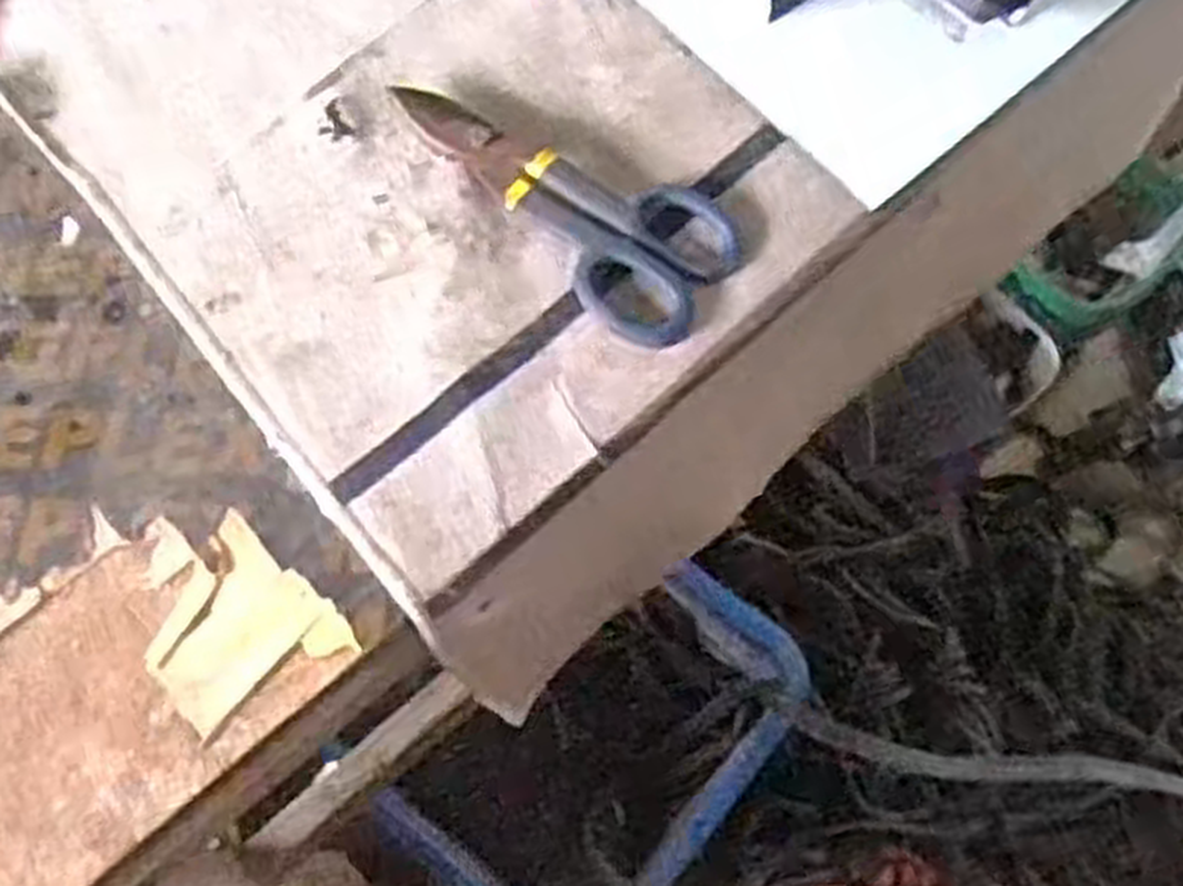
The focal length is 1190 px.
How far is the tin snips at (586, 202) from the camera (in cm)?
60.4
